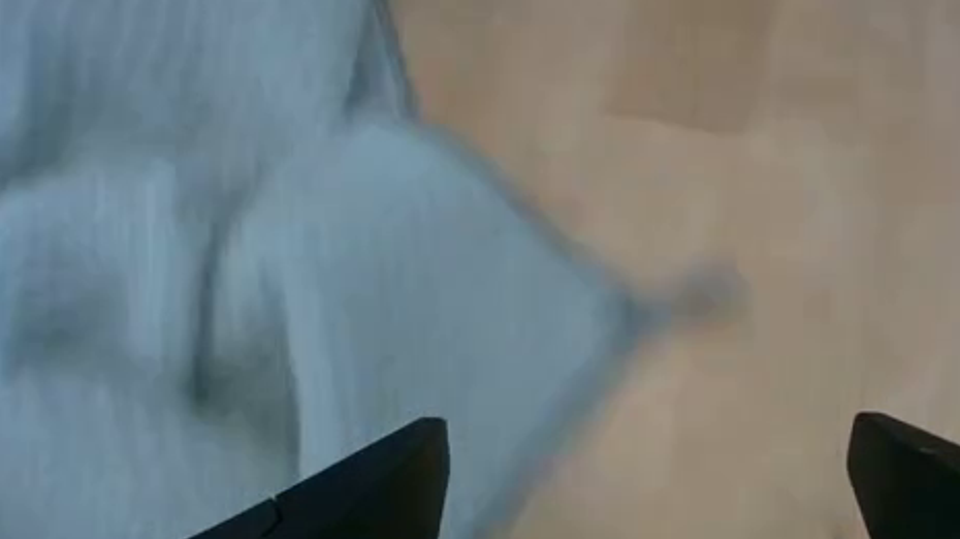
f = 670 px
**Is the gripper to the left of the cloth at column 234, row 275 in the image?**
No.

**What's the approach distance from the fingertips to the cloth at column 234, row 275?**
Measured along the approach axis, the fingertips are short of the cloth at column 234, row 275 by 7.9 centimetres.

